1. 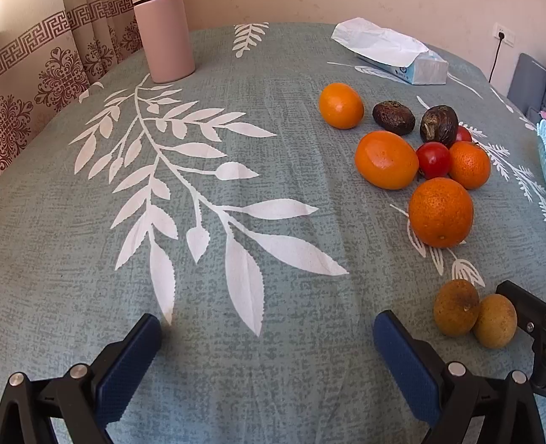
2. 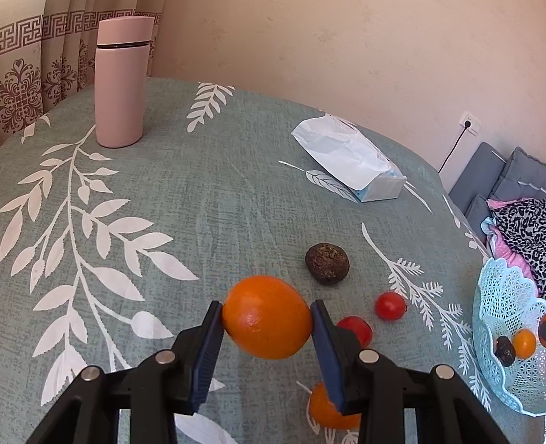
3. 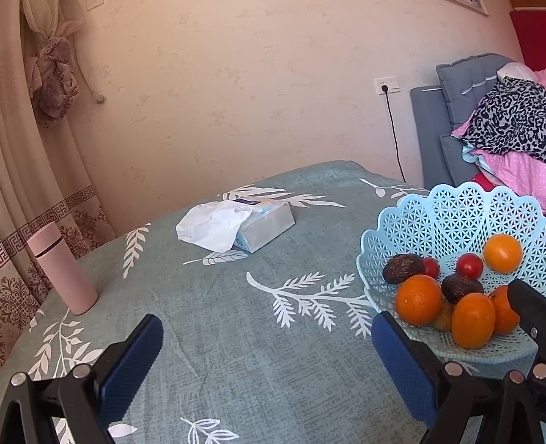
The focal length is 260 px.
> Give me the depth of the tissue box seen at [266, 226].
0.376 meters
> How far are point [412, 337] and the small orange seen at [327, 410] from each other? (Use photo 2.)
0.129 meters
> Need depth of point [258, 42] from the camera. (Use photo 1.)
0.363 meters
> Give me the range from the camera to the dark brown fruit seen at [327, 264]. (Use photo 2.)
0.208 meters
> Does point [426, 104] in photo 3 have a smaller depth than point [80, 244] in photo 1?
no
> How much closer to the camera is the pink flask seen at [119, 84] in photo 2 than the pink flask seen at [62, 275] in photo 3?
0.100 meters
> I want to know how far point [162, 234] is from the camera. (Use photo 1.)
0.141 meters
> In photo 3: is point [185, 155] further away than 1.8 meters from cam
no
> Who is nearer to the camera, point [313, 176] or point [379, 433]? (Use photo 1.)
point [379, 433]
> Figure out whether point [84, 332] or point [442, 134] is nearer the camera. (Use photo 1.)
point [84, 332]
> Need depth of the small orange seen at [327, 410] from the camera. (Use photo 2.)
0.114 meters
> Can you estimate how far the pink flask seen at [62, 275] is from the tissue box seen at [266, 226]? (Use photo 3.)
0.350 meters
